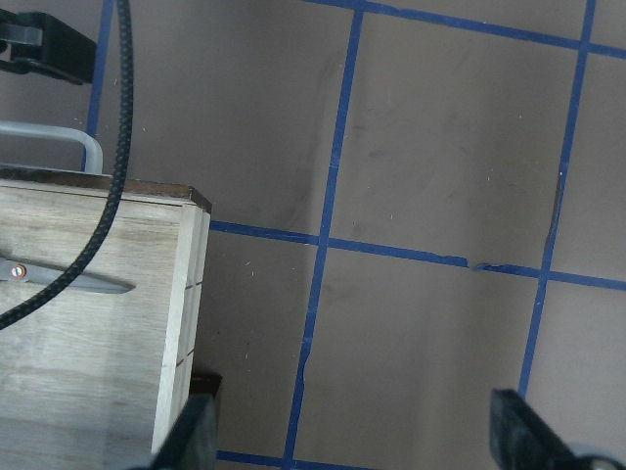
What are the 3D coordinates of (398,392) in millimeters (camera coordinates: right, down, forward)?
(89, 164, 481)

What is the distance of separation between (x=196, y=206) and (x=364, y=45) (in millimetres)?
258

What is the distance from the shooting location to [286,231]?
1.519 ft

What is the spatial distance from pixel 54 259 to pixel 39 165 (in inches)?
6.09

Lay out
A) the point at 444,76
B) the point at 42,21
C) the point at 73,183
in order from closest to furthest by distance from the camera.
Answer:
the point at 42,21
the point at 73,183
the point at 444,76

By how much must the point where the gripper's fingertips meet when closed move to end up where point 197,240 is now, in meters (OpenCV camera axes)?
(-0.095, -0.055, 0.159)

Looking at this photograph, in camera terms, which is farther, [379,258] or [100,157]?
[379,258]

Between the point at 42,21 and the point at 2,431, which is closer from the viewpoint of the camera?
the point at 42,21

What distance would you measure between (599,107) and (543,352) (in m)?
0.26

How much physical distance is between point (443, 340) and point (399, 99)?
0.25m

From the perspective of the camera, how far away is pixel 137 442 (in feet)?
1.12

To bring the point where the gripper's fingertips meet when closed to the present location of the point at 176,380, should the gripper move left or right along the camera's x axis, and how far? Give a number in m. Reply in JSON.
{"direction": "left", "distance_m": 0.105}

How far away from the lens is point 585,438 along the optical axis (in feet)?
1.63

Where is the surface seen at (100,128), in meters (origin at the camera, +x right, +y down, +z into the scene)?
(-0.211, -0.106, 0.446)

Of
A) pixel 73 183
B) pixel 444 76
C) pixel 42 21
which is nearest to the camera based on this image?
pixel 42 21

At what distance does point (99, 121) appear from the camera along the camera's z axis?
1.462 feet

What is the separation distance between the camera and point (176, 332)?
0.30 m

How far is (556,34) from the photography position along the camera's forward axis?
18.22 inches

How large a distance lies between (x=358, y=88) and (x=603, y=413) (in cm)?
44.1

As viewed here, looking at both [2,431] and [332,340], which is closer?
[2,431]

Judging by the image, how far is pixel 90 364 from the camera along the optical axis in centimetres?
34.1

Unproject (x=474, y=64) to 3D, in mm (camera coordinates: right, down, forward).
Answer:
(163, -175, 460)

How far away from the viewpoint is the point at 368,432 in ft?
1.58

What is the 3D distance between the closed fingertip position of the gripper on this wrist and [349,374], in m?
0.33

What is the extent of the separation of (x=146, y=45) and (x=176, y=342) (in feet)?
0.99

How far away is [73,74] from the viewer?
0.29 meters

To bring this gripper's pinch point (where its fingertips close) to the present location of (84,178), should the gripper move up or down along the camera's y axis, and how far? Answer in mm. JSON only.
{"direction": "up", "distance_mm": 94}
